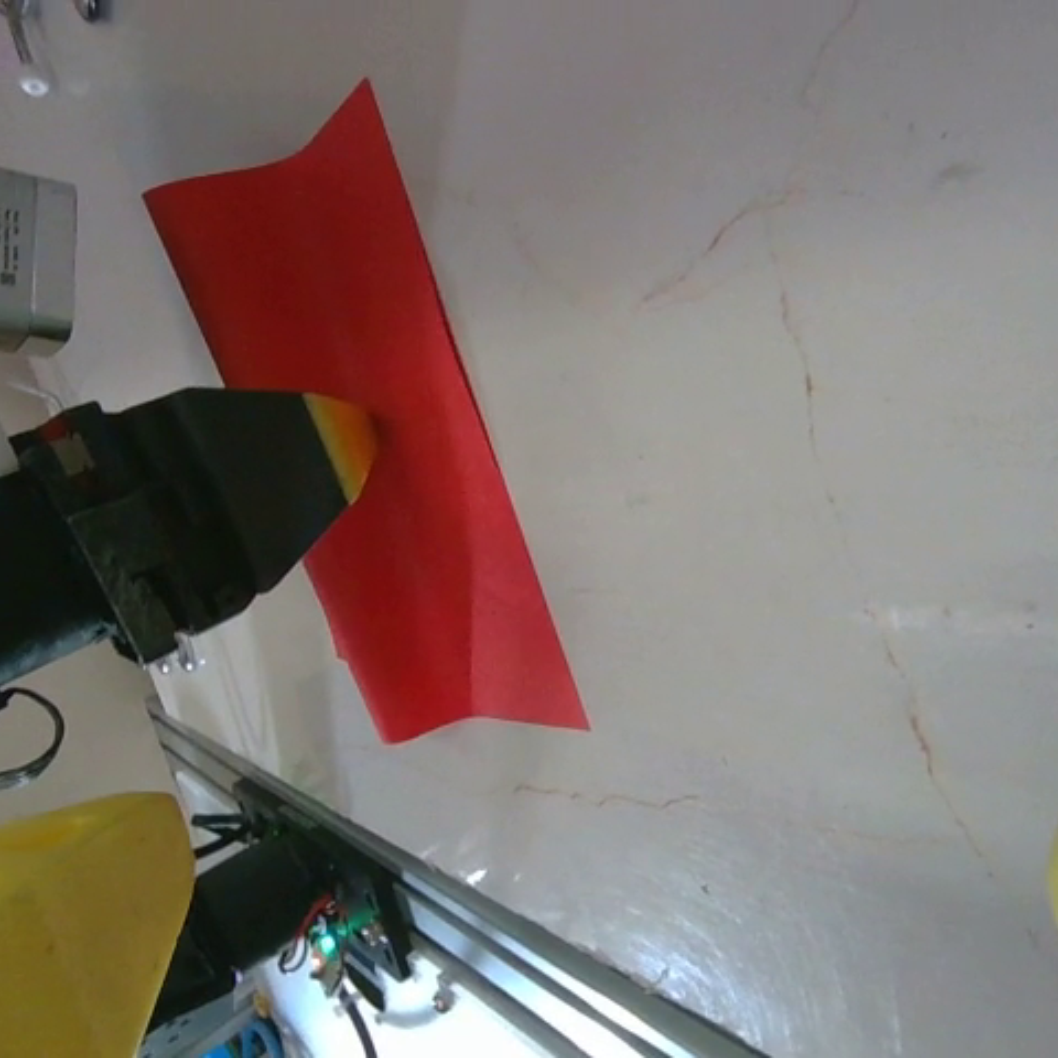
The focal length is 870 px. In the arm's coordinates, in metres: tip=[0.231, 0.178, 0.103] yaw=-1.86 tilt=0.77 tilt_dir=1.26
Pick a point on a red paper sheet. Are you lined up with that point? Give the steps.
Red paper sheet: pixel (300, 265)
Where the gripper would land if lowered straight down: (984, 558)
Offset right in the image ≈ -0.241 m
Offset up in the image ≈ 0.025 m
Image right, in the arm's axes = (cos(yaw), sin(yaw)) = (cos(-1.86), sin(-1.86)) = (-0.285, -0.958)
Image up, in the arm's axes = (-sin(yaw), cos(yaw)) = (0.958, -0.285)
Move = offset right · image right + offset up · image up = -0.241 · (-0.285, -0.958) + 0.025 · (0.958, -0.285) = (0.093, 0.224) m
Target = tip + move = (0.231, 0.178) + (0.093, 0.224) = (0.324, 0.402) m
Distance to move = √(0.093² + 0.224²) = 0.243 m
Lined up (within 0.02 m)? 0.243 ≥ 0.02, so no
